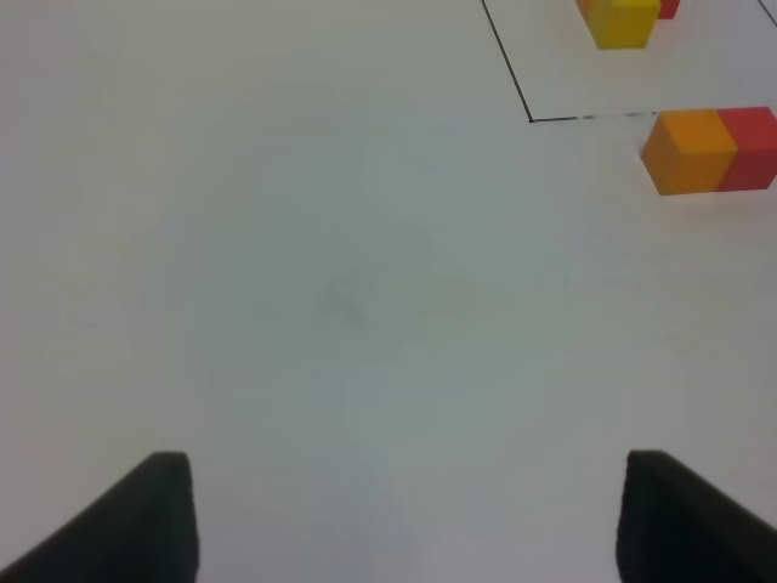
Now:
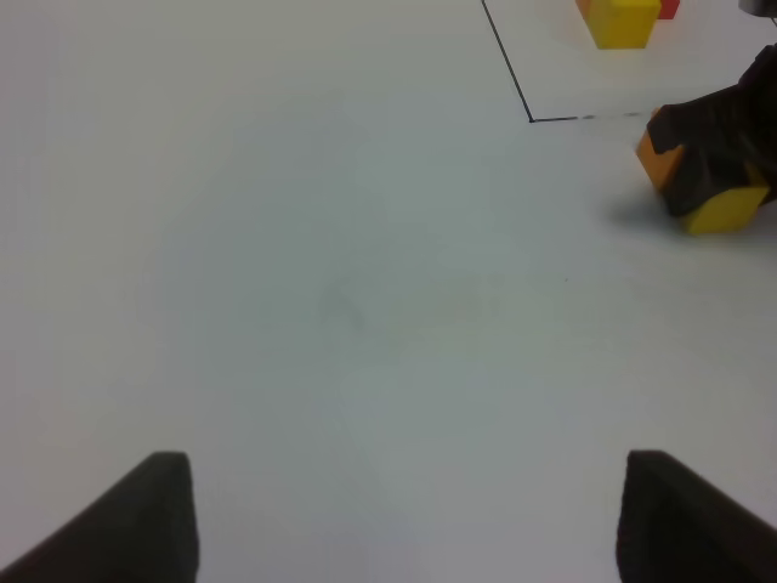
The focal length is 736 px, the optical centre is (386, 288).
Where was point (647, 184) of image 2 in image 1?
[650, 187]
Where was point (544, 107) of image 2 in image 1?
[544, 107]
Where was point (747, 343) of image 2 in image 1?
[747, 343]
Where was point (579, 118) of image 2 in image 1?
[579, 118]
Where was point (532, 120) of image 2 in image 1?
[531, 121]
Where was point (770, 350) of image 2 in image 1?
[770, 350]
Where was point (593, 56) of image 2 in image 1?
[593, 56]
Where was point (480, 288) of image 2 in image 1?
[480, 288]
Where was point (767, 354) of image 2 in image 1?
[768, 354]
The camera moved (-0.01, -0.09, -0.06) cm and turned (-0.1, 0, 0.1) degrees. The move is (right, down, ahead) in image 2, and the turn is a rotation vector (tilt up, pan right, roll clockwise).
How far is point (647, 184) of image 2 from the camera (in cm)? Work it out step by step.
Same point in image 1: (650, 187)
Lens distortion: small
Without the rotation = (650, 187) rotated by (0.1, 0, -0.1) degrees = (650, 185)
Parallax in x = 650 − 647 = 3 px, too small to triangulate
Estimated depth ≈ 50.9 cm
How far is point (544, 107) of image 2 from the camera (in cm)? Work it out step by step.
Same point in image 1: (544, 107)
Lens distortion: small
Without the rotation = (544, 107) rotated by (0.1, 0, -0.1) degrees = (544, 105)
Parallax in y = 105 − 107 = -2 px, too small to triangulate
Estimated depth ≈ 55.3 cm
